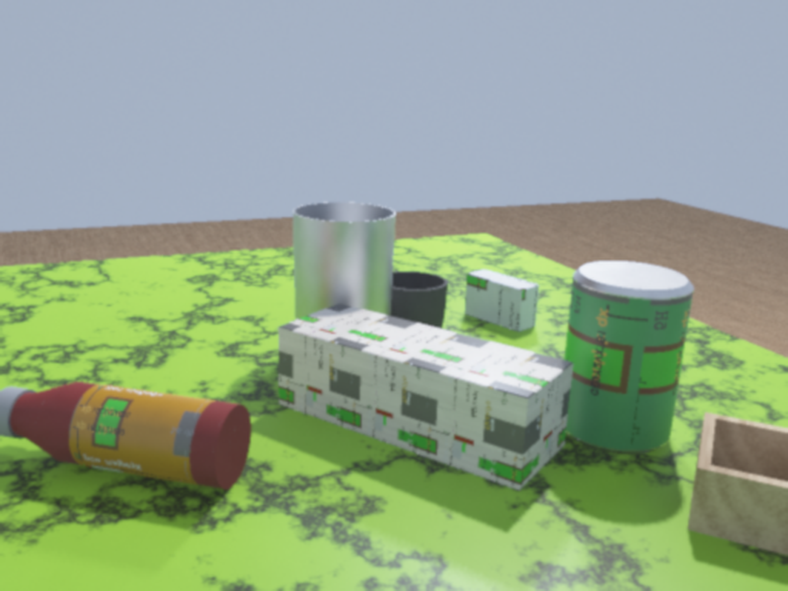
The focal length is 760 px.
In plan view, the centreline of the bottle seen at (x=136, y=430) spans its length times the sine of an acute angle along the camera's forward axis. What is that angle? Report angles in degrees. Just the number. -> 14
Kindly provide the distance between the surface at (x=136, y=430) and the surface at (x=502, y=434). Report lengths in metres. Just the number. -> 0.20
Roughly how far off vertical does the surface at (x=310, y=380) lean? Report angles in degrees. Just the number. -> 0
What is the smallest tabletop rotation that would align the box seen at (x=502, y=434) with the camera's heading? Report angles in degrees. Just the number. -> 56
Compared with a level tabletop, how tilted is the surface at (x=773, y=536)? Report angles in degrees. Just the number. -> 90
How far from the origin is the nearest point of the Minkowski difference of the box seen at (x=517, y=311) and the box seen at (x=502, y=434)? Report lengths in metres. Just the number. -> 0.18
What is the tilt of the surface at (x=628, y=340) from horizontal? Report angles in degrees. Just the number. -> 90
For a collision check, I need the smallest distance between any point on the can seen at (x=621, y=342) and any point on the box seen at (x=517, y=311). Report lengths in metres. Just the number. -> 0.16
